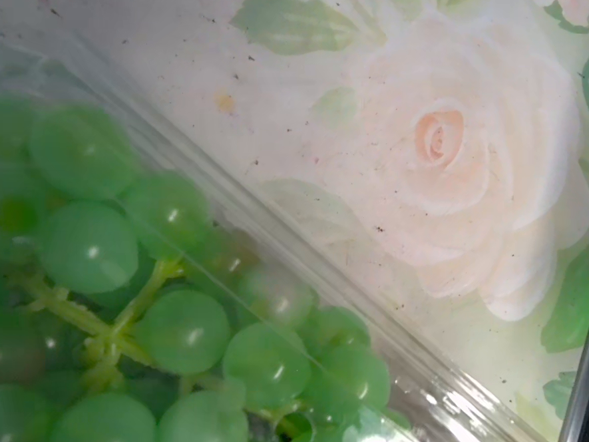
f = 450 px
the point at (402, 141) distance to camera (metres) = 0.206
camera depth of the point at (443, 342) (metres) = 0.184
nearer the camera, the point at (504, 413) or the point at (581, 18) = point at (504, 413)
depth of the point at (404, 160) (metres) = 0.203
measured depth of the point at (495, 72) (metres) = 0.222
